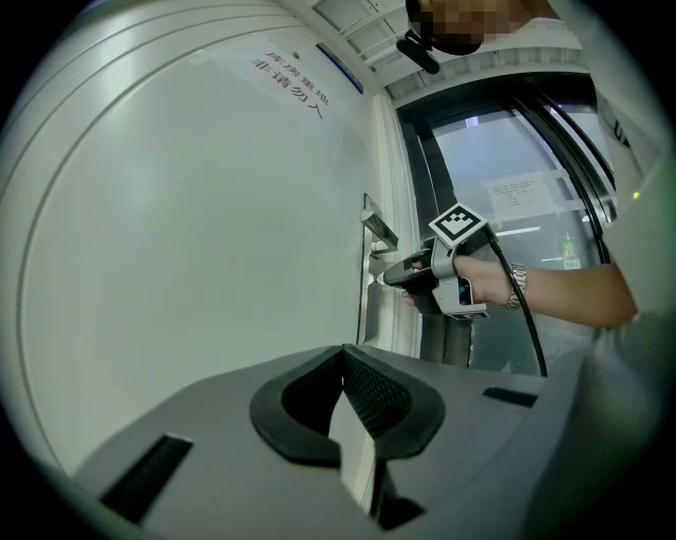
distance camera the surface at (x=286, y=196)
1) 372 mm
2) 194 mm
2)

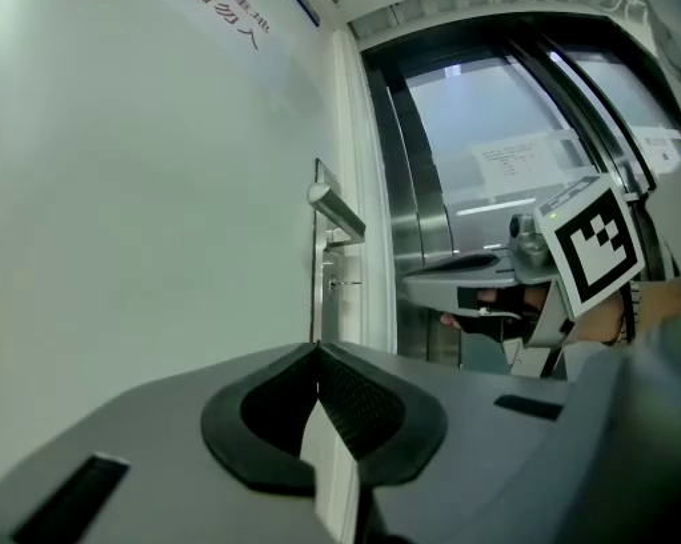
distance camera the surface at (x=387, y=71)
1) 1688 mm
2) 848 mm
2)

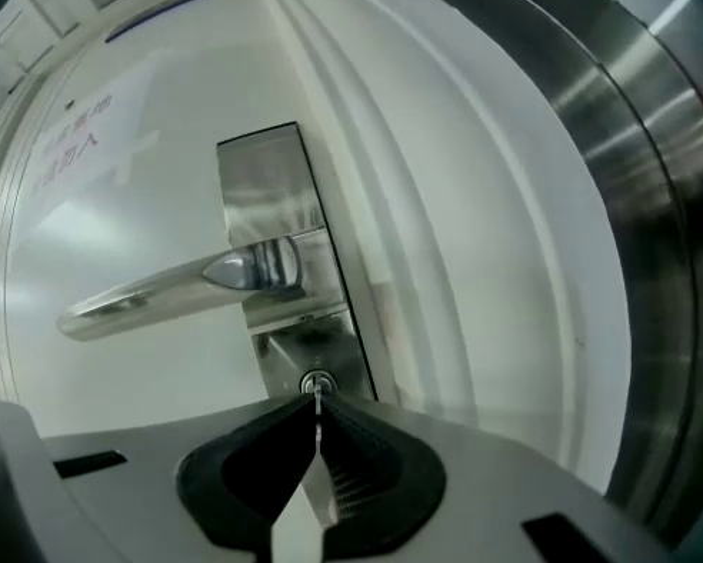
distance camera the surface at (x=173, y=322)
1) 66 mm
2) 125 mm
2)

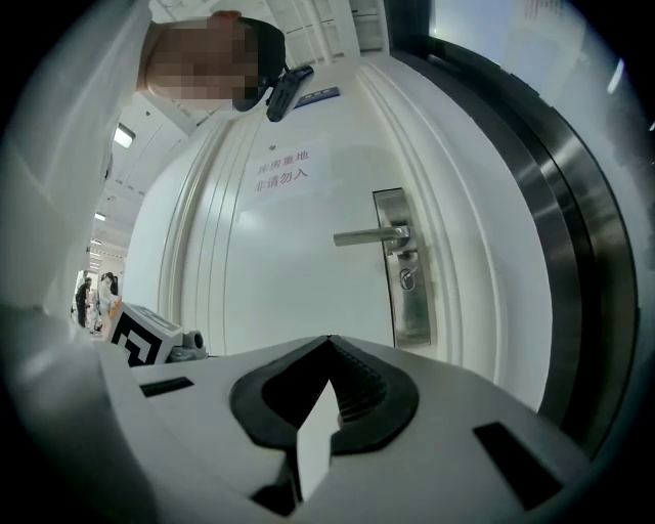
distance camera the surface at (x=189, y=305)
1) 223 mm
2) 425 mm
2)

